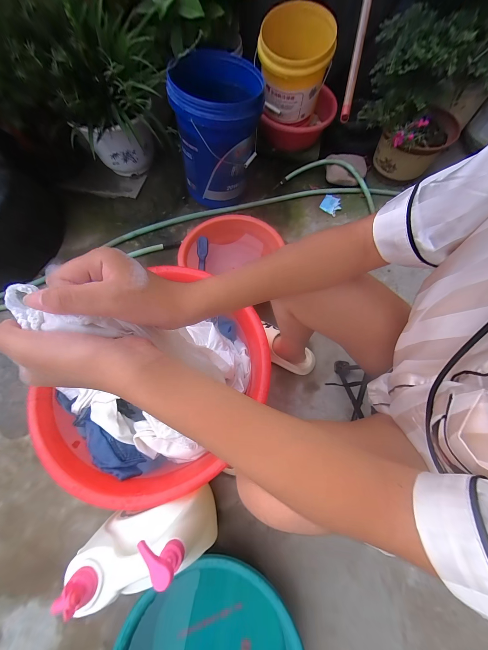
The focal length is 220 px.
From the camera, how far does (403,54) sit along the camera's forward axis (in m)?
0.714

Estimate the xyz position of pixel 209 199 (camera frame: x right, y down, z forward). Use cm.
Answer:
(-14.8, -53.2, 94.6)

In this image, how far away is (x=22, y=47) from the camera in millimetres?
580

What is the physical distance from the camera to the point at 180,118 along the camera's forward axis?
28.36 inches

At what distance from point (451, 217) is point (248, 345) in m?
0.491

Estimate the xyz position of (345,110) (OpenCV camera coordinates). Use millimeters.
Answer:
(343, -727, 754)

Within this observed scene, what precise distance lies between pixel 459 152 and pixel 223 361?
1.497 metres

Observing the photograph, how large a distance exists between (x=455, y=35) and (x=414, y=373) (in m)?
1.037

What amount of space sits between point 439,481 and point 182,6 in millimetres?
1416

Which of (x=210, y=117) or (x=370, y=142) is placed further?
(x=370, y=142)

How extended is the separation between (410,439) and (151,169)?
1193mm

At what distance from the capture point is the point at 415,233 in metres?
0.213

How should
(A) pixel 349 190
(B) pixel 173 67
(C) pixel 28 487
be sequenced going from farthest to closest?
(A) pixel 349 190
(B) pixel 173 67
(C) pixel 28 487

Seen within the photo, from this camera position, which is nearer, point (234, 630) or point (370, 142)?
point (234, 630)

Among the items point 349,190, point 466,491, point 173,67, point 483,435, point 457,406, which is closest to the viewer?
point 466,491

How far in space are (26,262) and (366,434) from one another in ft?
3.804

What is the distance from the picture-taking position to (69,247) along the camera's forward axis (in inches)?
35.87

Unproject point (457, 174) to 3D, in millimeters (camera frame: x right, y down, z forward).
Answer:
(177, -125, 185)

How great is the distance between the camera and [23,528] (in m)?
0.586

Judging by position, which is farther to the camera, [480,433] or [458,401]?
[458,401]

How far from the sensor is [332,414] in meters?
0.672

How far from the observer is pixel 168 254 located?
904mm

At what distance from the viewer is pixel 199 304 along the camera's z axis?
0.665ft
